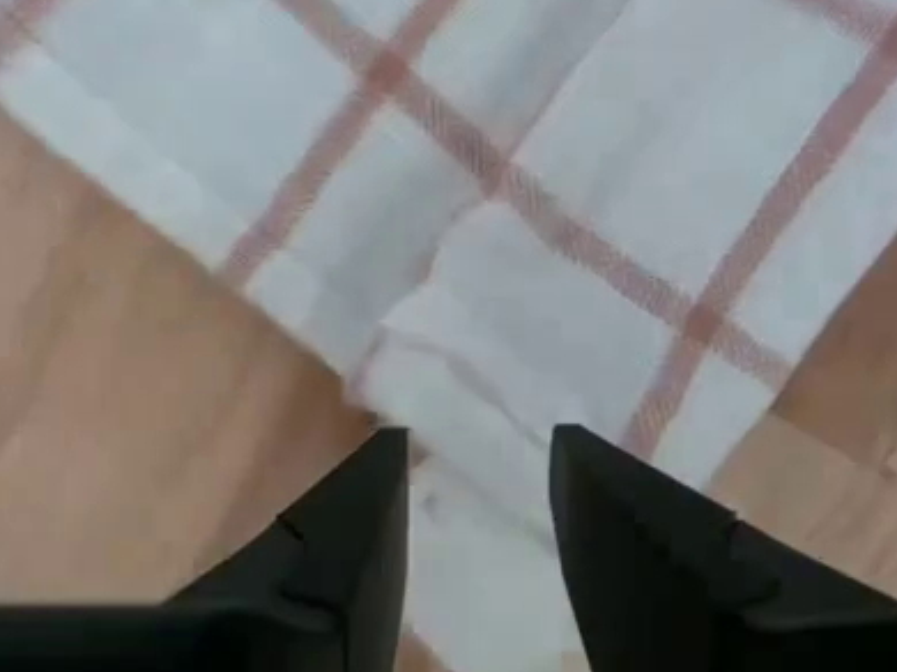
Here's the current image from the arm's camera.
- What about the cloth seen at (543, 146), within 7 inches of the jaw tips?
- yep
